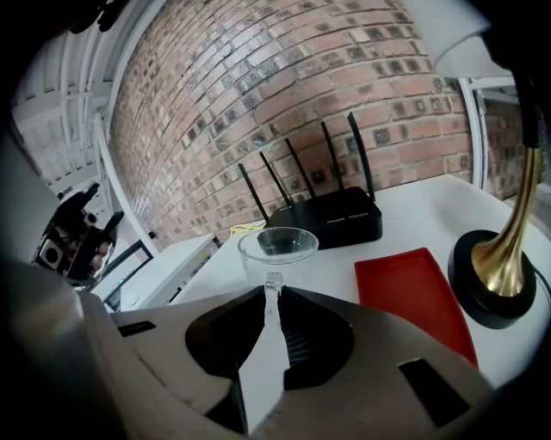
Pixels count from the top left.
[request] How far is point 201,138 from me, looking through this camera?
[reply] roughly 44.3 centimetres
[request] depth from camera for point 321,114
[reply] roughly 29.1 centimetres
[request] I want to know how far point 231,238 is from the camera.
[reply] roughly 50.9 centimetres
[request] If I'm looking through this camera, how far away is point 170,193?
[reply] roughly 69.6 centimetres
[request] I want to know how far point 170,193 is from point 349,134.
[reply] roughly 97.0 centimetres
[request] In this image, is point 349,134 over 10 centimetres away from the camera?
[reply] yes
